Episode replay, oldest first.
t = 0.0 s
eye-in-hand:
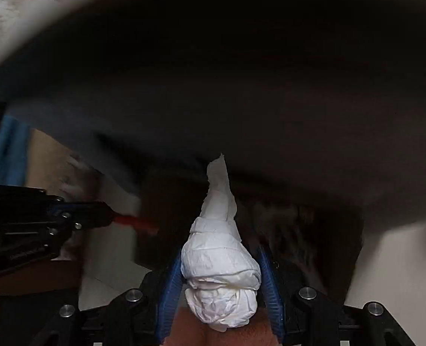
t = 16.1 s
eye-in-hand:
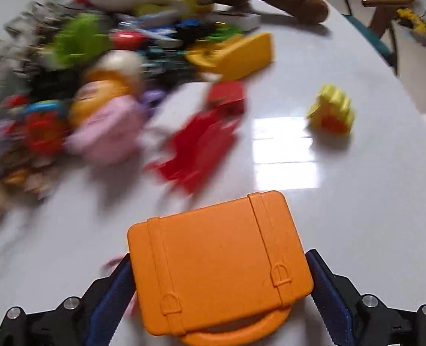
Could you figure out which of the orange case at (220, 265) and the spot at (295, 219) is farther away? spot at (295, 219)
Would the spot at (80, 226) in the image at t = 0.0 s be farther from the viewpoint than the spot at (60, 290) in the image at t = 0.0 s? No.
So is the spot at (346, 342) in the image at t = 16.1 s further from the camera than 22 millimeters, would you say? Yes.
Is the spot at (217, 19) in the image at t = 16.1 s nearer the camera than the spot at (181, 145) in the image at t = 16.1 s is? No.
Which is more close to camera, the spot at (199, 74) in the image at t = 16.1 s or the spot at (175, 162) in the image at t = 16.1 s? spot at (175, 162) in the image at t = 16.1 s
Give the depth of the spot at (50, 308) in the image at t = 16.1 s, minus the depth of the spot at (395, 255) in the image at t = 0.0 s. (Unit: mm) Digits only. -392
